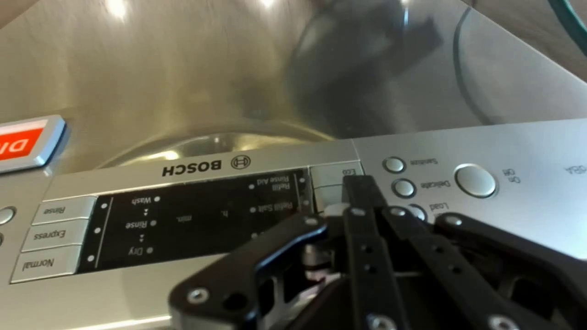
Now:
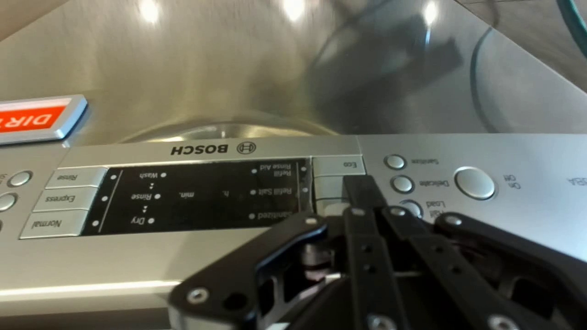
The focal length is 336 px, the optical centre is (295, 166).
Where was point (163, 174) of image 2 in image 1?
[156, 198]
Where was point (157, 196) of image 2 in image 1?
[152, 223]
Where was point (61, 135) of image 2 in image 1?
[42, 162]
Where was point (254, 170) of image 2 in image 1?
[251, 186]
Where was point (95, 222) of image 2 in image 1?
[90, 258]
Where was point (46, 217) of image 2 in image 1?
[36, 257]
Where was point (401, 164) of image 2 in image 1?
[400, 166]
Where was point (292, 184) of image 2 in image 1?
[292, 197]
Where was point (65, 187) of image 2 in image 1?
[54, 222]
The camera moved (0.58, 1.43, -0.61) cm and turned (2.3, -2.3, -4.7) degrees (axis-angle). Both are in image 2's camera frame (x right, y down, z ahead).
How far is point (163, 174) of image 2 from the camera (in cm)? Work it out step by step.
Same point in image 1: (156, 198)
Lens distortion: small
Corrected for the turn = (156, 198) rotated by (-2.3, 2.3, 4.7) degrees = (168, 200)
Parallax in y = 200 - 174 = 26 px
Pixels from centre = 200 - 166 = 34 px
Depth = (focal length · move down - pixels from centre · move ahead) / parallax = (336 · 1.43 - 34 · (-0.61)) / 26 = (480.48 - (-20.74)) / 26 = 501.22 / 26 = 19.3 cm
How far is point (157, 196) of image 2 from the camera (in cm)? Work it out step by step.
Same point in image 1: (152, 223)
Lens distortion: small
Corrected for the turn = (152, 223) rotated by (-2.3, 2.3, 4.7) degrees = (162, 225)
Parallax in y = 225 - 196 = 29 px
Pixels from centre = 225 - 166 = 59 px
Depth = (focal length · move down - pixels from centre · move ahead) / parallax = (336 · 1.43 - 59 · (-0.61)) / 29 = (480.48 - (-35.99)) / 29 = 516.47 / 29 = 17.8 cm
